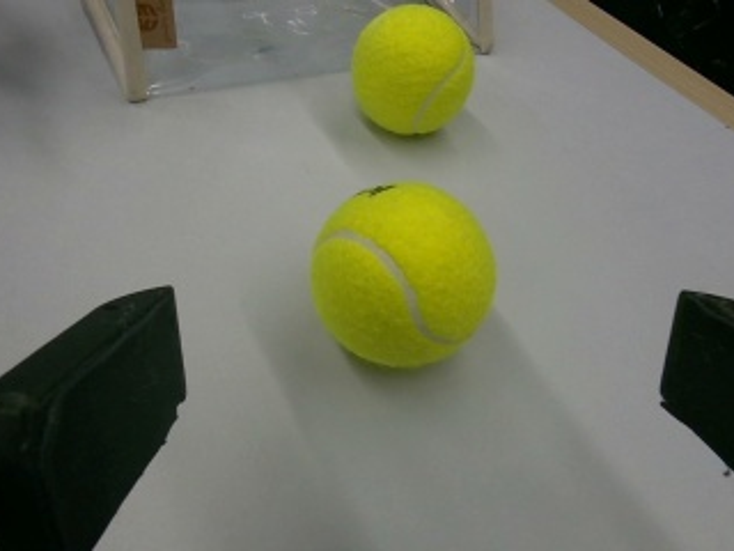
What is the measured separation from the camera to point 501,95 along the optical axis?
0.331 m

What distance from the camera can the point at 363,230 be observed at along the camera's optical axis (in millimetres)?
158

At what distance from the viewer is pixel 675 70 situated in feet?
1.435

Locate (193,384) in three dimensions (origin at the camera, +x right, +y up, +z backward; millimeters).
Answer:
(-63, -40, -183)

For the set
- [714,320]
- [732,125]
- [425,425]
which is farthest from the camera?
[732,125]

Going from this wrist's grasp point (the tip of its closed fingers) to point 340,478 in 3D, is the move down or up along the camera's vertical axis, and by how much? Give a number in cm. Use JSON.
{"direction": "down", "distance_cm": 6.2}

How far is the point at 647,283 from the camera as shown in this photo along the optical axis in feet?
0.794

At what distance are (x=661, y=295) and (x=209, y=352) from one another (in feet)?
0.690

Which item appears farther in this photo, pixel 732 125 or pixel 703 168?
pixel 732 125

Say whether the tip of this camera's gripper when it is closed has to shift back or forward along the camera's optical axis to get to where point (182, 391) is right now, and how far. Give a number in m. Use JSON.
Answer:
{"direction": "back", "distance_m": 0.024}

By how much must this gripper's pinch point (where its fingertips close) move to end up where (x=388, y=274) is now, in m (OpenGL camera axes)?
(-0.005, 0.007, -0.040)

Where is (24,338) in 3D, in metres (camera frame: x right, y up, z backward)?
(-0.126, -0.023, -0.186)

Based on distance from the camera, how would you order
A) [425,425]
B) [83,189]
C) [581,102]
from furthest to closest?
1. [581,102]
2. [83,189]
3. [425,425]

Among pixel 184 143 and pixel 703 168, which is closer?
pixel 184 143

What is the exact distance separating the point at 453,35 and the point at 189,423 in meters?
0.212

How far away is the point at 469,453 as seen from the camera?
0.180m

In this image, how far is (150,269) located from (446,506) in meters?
0.149

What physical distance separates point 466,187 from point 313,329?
0.123 m

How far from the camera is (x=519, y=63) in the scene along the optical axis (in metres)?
0.362

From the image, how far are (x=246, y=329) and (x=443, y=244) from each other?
0.296ft

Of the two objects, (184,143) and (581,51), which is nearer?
(184,143)

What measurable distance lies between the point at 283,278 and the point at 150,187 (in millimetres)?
83

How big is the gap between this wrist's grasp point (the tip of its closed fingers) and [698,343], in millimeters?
54

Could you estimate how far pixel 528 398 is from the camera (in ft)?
0.644

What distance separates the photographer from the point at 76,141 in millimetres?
252

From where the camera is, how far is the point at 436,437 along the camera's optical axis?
0.182 metres

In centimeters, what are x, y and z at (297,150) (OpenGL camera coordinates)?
(-3.7, 6.7, -27.0)
